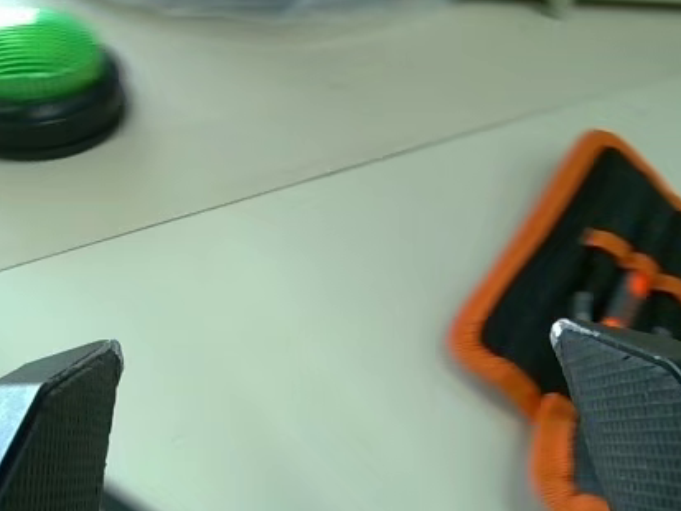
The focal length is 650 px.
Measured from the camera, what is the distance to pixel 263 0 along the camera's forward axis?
1.313 ft

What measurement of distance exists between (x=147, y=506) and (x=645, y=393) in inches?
5.79

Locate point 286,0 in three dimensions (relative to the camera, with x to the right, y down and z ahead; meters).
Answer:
(-0.034, -0.157, 0.407)

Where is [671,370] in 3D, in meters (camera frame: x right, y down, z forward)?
(0.038, 0.013, 0.077)

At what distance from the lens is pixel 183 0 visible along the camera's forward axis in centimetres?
39.0

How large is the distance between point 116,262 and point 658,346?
8.22 inches

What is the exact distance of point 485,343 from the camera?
0.237 m

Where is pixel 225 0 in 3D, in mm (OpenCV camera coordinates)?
(-70, -153, 392)

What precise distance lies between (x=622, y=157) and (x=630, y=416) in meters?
0.268

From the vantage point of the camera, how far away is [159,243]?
0.262 metres

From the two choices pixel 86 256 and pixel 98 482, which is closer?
pixel 98 482

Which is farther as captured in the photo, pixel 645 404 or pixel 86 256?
pixel 86 256

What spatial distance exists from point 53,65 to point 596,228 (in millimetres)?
248

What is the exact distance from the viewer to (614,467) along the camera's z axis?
0.090 meters

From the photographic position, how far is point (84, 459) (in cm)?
8.0

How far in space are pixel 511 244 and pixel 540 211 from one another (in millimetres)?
27

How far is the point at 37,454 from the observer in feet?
0.212

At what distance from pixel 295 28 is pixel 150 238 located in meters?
0.210

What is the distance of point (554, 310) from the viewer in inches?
9.98

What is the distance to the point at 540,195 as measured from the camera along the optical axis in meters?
0.327
